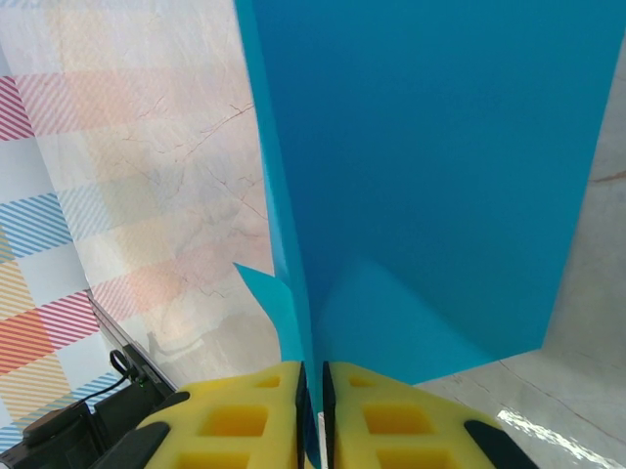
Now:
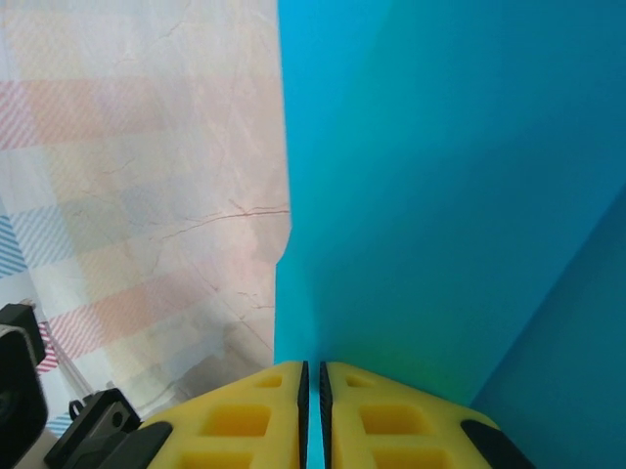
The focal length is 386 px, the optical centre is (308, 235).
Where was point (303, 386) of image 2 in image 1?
on the gripper
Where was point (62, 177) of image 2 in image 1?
[98, 148]
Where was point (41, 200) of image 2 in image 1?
[81, 175]
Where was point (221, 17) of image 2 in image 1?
out of view
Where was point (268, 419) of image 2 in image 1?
on the gripper
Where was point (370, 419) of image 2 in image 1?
on the gripper
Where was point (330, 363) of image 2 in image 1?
on the gripper
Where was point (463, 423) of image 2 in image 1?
on the gripper
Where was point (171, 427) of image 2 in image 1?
on the gripper
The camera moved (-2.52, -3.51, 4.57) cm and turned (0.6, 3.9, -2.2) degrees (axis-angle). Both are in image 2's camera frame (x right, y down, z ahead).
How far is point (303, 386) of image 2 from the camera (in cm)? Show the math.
Same point in image 1: it moves with the camera, so can't triangulate
Depth by eye: about 8.0 cm
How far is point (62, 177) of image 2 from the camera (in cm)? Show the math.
Same point in image 1: (98, 148)
Lens distortion: small
Corrected for the turn = (98, 148) rotated by (-0.6, -3.9, 2.2) degrees = (67, 140)
Disparity in y = 140 - 177 = -37 px
Pixels from centre = 140 - 235 = -95 px
Depth = (focal length * move down - pixels from centre * move ahead) / disparity = (386 * (-3.51) - (-95) * 4.57) / (-37) = (-1354.86 - (-434.15)) / (-37) = -920.71 / (-37) = 24.9 cm
